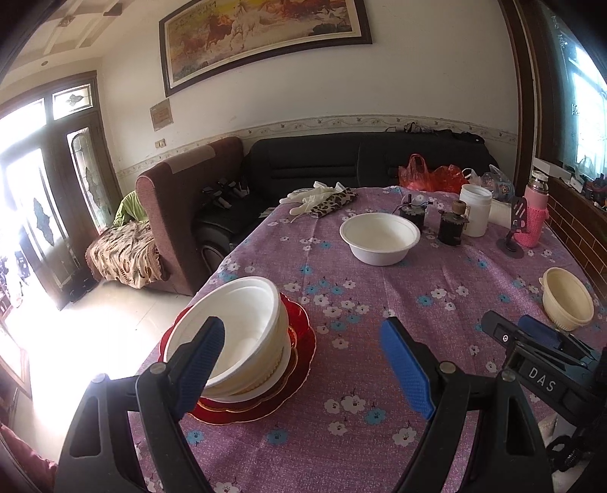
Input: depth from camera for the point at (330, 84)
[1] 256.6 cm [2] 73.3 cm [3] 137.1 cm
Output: [3] 137.1 cm
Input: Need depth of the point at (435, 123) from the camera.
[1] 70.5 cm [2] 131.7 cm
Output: [2] 131.7 cm
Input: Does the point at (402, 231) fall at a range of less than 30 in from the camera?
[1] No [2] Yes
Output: [2] Yes
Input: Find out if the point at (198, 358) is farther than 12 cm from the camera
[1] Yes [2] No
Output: [2] No
